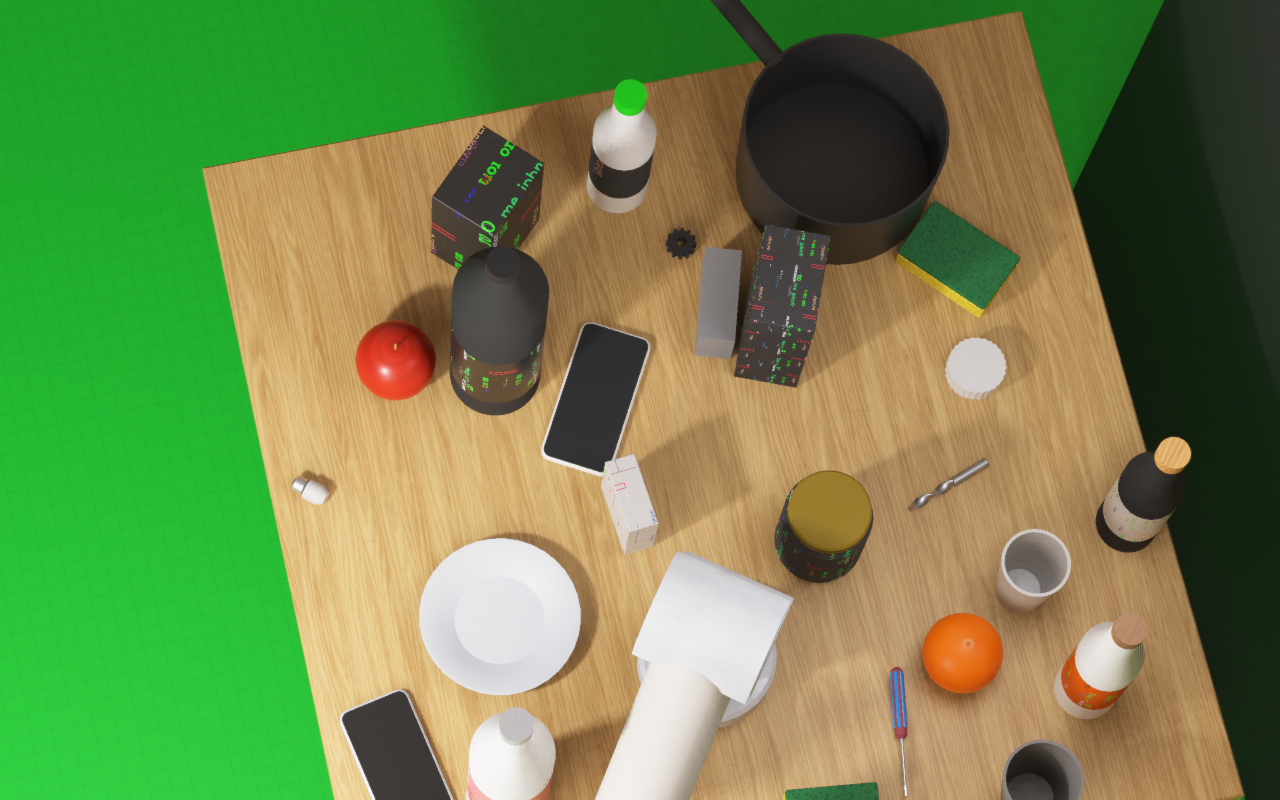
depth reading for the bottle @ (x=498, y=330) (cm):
325
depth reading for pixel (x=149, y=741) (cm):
399
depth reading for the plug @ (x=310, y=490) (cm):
343
